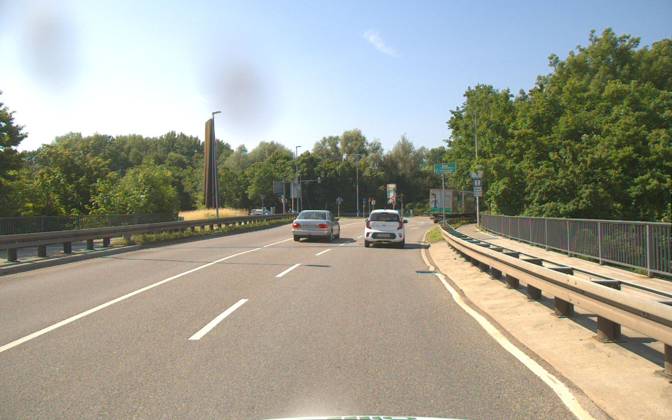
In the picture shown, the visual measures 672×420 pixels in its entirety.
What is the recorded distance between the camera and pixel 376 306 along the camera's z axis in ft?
28.7

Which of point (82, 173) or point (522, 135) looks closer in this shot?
point (82, 173)

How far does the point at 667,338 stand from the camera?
4430 millimetres

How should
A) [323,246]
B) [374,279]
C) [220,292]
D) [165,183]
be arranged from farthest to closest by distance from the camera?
[165,183]
[323,246]
[374,279]
[220,292]

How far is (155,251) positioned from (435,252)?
9.38 metres

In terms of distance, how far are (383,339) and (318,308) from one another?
7.23 ft

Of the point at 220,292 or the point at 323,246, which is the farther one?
the point at 323,246

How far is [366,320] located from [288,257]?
9.42 m

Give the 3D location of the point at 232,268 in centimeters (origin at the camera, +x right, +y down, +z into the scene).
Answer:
(-269, 145, 1393)

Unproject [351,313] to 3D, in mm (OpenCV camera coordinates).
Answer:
(148, 1478, 8185)

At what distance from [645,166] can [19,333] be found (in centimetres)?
3458

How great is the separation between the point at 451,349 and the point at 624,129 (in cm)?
3092

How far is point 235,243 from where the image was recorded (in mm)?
23420

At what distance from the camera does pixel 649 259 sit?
10.7 meters

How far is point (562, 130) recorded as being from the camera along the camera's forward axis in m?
35.6

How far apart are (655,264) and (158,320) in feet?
28.8

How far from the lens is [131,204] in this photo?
28.6 m

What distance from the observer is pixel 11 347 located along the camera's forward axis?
609 cm

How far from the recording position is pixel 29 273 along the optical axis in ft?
41.1

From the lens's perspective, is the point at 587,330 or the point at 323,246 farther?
the point at 323,246

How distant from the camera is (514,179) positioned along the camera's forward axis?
35.8 metres

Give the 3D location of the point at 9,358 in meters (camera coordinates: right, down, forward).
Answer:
(-3.31, 1.45, 5.64)

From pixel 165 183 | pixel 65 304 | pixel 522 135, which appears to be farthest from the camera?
pixel 522 135
